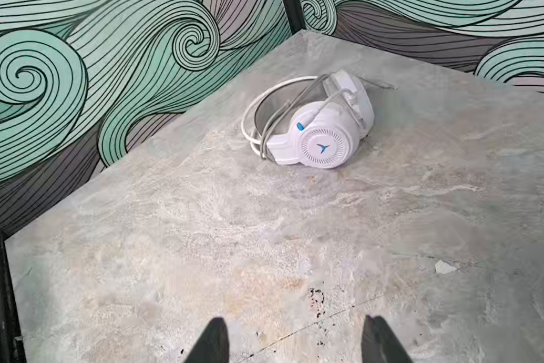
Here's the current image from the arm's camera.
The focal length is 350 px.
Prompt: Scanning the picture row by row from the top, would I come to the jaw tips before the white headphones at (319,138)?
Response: no

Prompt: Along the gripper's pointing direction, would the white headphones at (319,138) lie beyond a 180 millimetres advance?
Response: yes

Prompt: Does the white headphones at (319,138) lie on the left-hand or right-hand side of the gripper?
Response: right

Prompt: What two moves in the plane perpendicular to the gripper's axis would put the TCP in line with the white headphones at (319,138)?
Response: right by 40 millimetres, then down by 133 millimetres

